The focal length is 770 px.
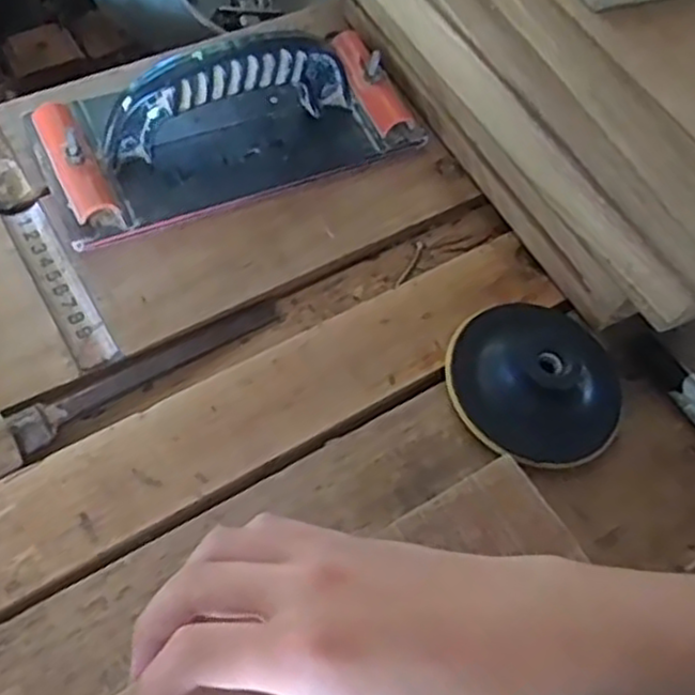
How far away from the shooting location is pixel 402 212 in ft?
1.503

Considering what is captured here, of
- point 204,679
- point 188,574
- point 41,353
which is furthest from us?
point 41,353

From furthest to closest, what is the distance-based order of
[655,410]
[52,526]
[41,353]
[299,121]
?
1. [299,121]
2. [655,410]
3. [41,353]
4. [52,526]

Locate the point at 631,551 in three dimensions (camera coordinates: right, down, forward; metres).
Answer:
(0.132, 0.095, 0.386)

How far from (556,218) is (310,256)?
0.444 ft

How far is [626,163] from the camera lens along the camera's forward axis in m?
0.405

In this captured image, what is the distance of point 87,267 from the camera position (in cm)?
40.8

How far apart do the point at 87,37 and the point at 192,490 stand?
0.481 metres

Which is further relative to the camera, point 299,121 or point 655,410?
point 299,121

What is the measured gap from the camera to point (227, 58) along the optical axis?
0.398 metres

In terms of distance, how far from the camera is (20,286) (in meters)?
0.393

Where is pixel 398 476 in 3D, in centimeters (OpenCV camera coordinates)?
(2.3, 6.1, 38.2)

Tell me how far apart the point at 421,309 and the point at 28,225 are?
22.4 centimetres

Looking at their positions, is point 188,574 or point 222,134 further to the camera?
point 222,134

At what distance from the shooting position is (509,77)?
0.424 meters

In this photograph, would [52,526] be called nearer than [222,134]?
Yes

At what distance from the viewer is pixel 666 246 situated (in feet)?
1.264

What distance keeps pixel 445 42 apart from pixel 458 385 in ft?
0.667

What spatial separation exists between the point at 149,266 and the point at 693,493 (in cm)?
30.2

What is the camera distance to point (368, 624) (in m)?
0.270

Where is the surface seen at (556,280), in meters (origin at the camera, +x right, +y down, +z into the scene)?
(0.116, -0.039, 0.448)

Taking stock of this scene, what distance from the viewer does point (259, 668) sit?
0.259 metres

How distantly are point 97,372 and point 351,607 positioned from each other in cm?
18.5
